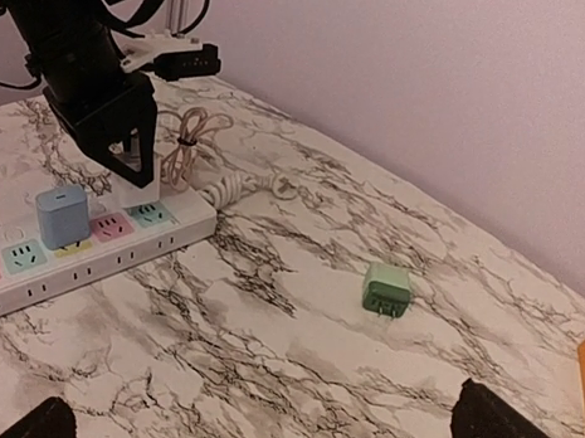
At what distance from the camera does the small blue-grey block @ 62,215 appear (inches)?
approximately 12.3 in
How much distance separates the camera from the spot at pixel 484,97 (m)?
approximately 0.517 m
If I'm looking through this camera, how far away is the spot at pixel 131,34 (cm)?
approximately 29.6 cm
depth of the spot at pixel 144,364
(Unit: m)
approximately 0.299 m
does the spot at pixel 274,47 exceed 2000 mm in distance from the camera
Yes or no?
no
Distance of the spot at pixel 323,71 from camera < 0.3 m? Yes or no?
no
